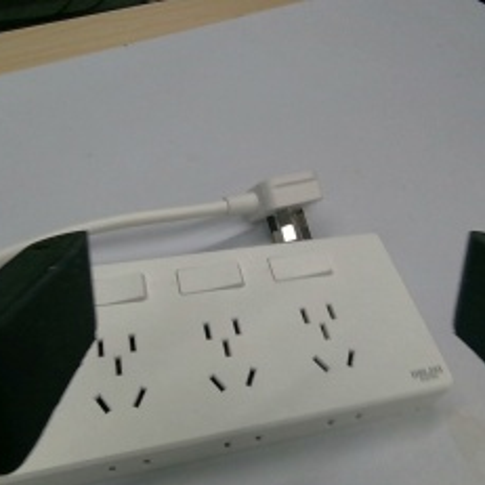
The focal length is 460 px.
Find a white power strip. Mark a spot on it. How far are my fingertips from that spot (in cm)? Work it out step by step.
Where the fingertips would meet: pixel (286, 260), depth ≈ 11.2 cm
White power strip: pixel (265, 345), depth ≈ 19.0 cm
Ahead = object depth - fingertip depth = 19.0 - 11.2 = 7.8 cm
Right of the fingertips ≈ -0.2 cm
Down from the fingertips ≈ 3.7 cm
Total distance = √(ahead² + right² + down²) = √(7.8² + (-0.2)² + 3.7²) = 8.6 cm
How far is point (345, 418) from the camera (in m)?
0.185
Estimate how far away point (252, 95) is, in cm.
34.5
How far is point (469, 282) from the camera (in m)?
0.098
